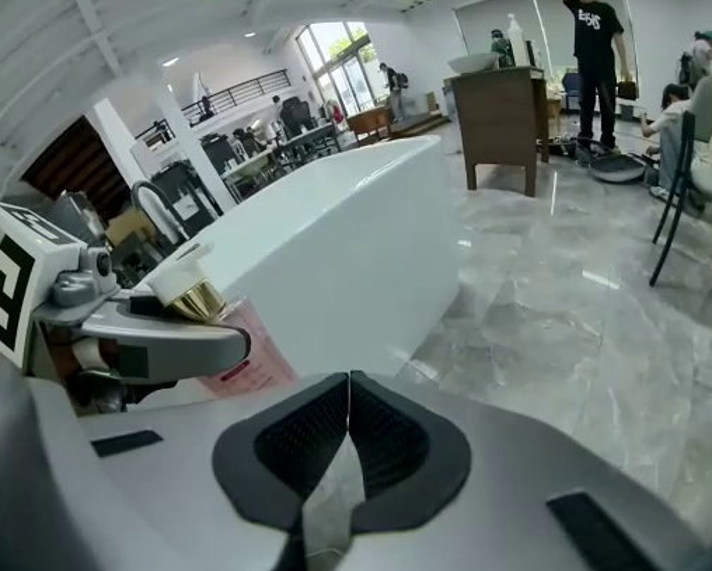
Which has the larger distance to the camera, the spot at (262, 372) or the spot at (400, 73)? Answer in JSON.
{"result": "spot at (400, 73)"}

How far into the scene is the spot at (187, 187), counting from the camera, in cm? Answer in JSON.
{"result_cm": 211.3}

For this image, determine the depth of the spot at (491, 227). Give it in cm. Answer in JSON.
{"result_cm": 96.8}

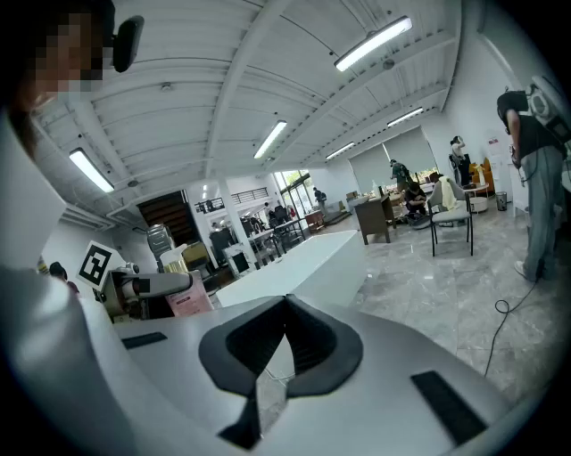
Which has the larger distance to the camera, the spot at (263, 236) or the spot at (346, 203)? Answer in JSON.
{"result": "spot at (346, 203)"}

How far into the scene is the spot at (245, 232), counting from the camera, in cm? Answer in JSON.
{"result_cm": 368.6}

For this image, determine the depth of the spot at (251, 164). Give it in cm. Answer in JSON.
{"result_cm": 377.9}

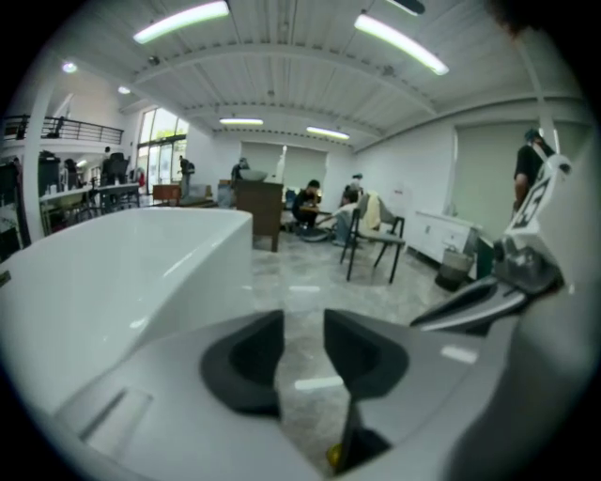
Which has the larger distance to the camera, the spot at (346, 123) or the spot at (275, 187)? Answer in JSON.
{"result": "spot at (346, 123)"}

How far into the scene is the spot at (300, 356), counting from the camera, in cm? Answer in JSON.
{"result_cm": 53.7}

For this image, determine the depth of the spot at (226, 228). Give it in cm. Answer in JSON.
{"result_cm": 32.4}

